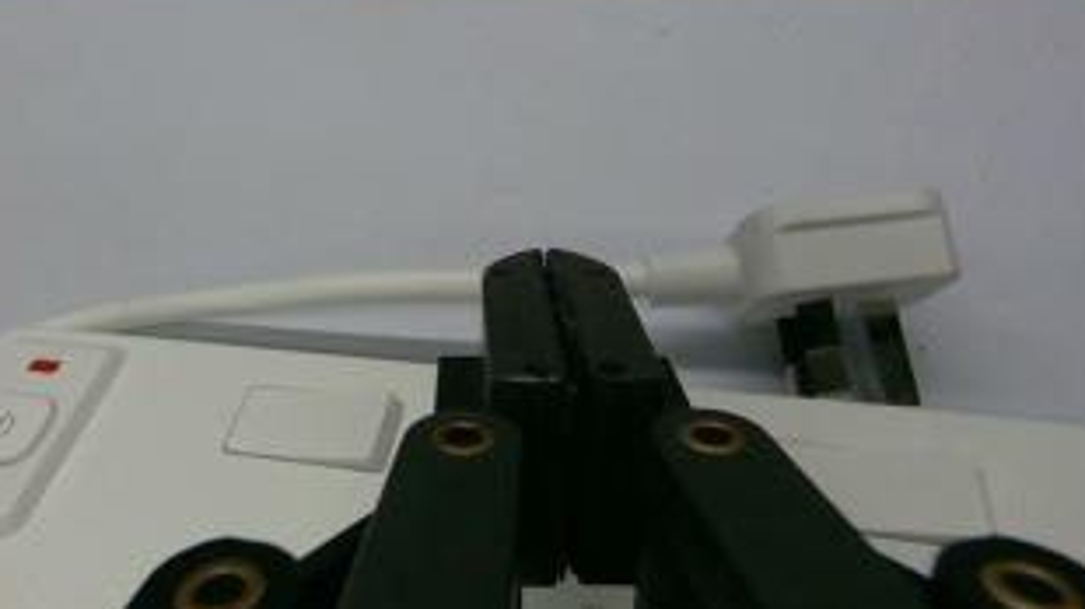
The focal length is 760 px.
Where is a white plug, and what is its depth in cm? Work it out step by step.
Location: (859, 250)
Edge pixels: (793, 203), (803, 297)
Size in pixels = √((803 - 793)² + (297 - 203)²) = 95 px
True size ≈ 1.7 cm
Depth = focal length · true size / size in pixels = 760 · 1.7 / 95 = 13.6 cm
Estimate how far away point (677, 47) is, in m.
0.24
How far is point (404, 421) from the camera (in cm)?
12.8
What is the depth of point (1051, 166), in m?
0.18
